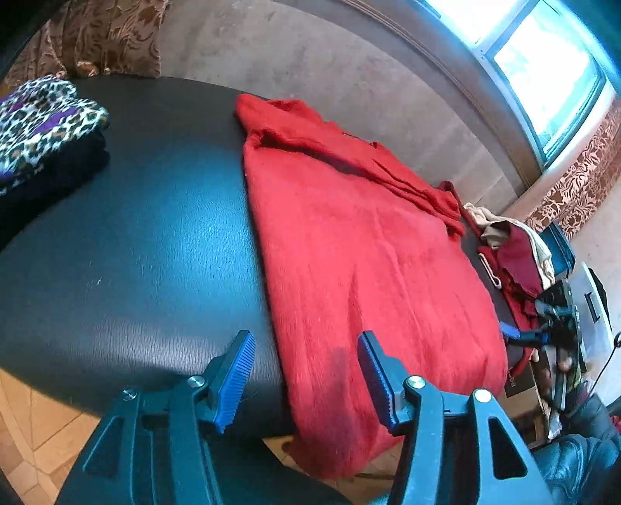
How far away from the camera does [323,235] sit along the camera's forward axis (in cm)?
19.7

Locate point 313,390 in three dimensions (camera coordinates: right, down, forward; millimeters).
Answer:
(4, 73, 125)

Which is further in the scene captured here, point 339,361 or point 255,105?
point 255,105

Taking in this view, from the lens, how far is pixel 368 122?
522 millimetres

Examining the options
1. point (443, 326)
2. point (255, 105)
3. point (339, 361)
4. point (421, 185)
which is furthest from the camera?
point (421, 185)

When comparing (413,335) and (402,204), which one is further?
(402,204)

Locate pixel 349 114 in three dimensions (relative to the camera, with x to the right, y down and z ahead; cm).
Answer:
(10.8, -37.9, 50.7)

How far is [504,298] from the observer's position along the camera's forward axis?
1.555ft

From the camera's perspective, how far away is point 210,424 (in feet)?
0.195

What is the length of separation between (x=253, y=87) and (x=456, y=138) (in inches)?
23.31

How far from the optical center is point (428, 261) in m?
0.250

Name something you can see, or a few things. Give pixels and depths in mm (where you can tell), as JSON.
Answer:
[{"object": "black table", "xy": [148, 241]}, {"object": "red garment", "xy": [361, 272], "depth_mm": 191}]

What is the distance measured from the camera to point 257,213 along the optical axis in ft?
0.595

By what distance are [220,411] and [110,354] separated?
8.0 centimetres

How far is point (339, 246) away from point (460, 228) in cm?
34.3

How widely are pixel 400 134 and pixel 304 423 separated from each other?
674 mm

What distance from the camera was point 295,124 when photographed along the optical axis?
26.7 centimetres

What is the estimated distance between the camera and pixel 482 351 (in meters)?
0.210
